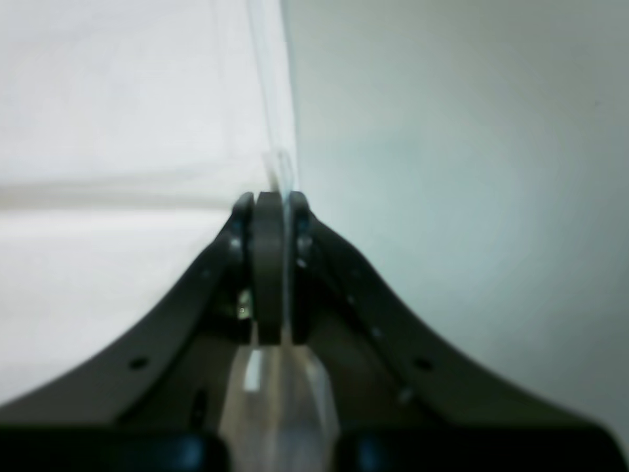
I'm wondering how far point (622, 232) is from the point near (278, 167). Reply in plain English.
Answer: I get 133 millimeters.
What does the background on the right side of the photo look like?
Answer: It is a plain, pale grey-green surface that gets darker toward the lower right.
How distant is point (481, 173) from point (44, 275)? Reply in plain English.
Answer: Roughly 166 millimeters in a straight line.
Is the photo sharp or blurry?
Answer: The photo is blurry, with soft edges and little fine detail.
So how far away from us is the point near (278, 167) in this picture? Reply in plain English.
Answer: I'd say 136 millimeters.
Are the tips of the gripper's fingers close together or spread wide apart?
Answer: close together
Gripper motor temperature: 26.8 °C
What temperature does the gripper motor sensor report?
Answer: The gripper motor sensor reports 26.8 °C.
